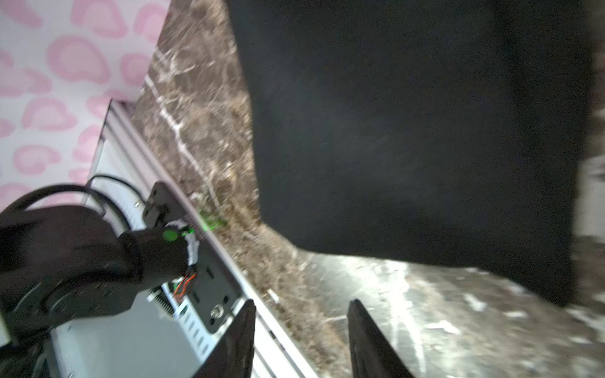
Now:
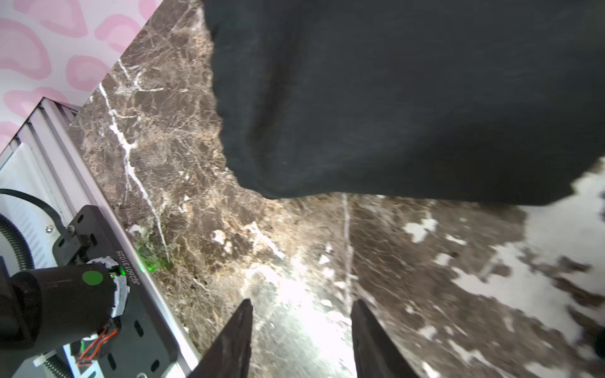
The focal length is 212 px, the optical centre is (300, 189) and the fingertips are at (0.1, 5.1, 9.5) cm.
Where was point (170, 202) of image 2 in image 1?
[217, 170]
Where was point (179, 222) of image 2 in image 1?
[226, 185]
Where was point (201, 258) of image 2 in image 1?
[248, 214]
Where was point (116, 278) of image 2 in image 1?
[187, 235]
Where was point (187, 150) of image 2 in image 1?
[222, 121]
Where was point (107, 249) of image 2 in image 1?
[177, 214]
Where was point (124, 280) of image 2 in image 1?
[193, 236]
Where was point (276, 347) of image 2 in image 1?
[319, 284]
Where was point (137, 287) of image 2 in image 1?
[203, 242]
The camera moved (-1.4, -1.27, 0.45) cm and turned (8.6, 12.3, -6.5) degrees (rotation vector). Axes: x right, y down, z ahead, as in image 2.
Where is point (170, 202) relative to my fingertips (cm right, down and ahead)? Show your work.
Match in image 1: (217, 170)
Lens distortion: small, but non-square pixels can throw off triangulation
Estimated depth ≈ 22.8 cm
Right of the camera = (x − centre x) × depth / focal length = (170 − 300) × 22.8 / 212 = -14.0 cm
Down from the camera = (y − centre y) × depth / focal length = (202 − 189) × 22.8 / 212 = 1.4 cm
Offset = (right, down, depth) − fingertips = (-14.0, 1.4, 22.8) − (0.1, 5.1, 9.5) = (-14.1, -3.7, 13.3) cm
Is that point where the fingertips would close? no
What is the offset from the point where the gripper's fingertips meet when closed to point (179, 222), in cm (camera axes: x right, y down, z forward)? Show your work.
Match in image 1: (226, 185)
Lens distortion: small, but non-square pixels can throw off triangulation
Estimated depth ≈ 22.1 cm
Right of the camera ≈ -12.6 cm
Down from the camera ≈ 3.2 cm
Offset = (right, down, depth) − fingertips = (-12.6, 3.2, 22.1) − (0.1, 5.1, 9.5) = (-12.7, -1.9, 12.6) cm
Is that point where the fingertips would close? no
